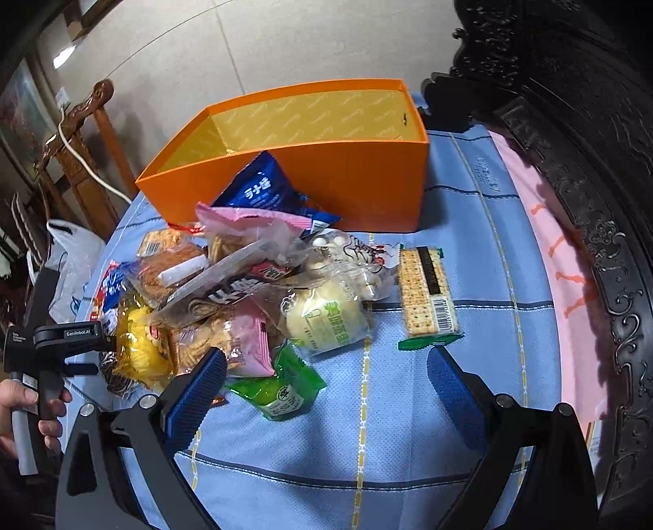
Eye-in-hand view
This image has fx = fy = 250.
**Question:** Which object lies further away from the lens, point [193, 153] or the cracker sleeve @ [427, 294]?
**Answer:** Point [193, 153].

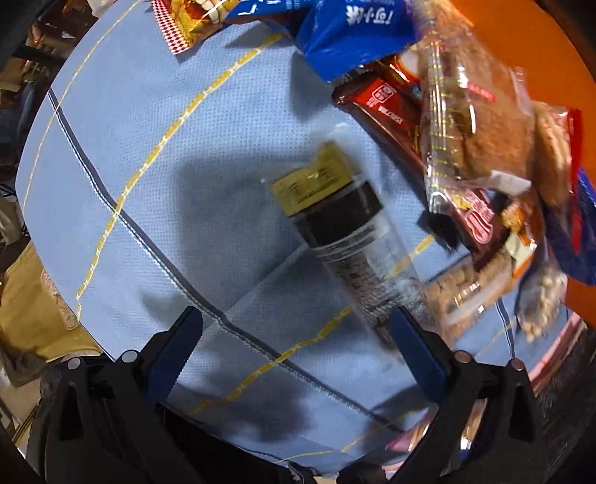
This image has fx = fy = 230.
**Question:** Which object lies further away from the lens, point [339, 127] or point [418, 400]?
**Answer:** Point [418, 400].

